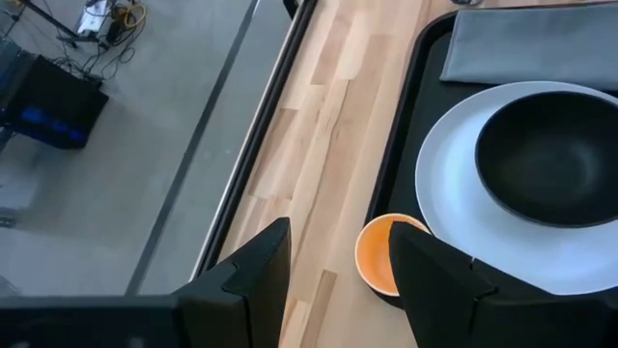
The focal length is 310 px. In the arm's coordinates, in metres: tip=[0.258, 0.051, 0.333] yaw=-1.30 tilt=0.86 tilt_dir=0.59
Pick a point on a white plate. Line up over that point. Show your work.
White plate: pixel (563, 259)
Going straight down, the gripper lands at: (412, 300)
Error right in the image ≈ 0.169 m
Error up in the image ≈ 0.037 m
Image right, in the arm's axes = (cos(yaw), sin(yaw)) = (cos(-1.30), sin(-1.30)) = (0.267, -0.964)
Image up, in the arm's axes = (-sin(yaw), cos(yaw)) = (0.964, 0.267)
Move = error right * image right + error up * image up = 0.169 * (0.267, -0.964) + 0.037 * (0.964, 0.267) = (0.081, -0.153) m
Goal = tip + move = (0.258, 0.051) + (0.081, -0.153) = (0.339, -0.102) m
Distance to move = sqrt(0.081^2 + (-0.153)^2) = 0.173 m
Lined up to begin with (within 0.02 m)? 0.173 >= 0.02, so no
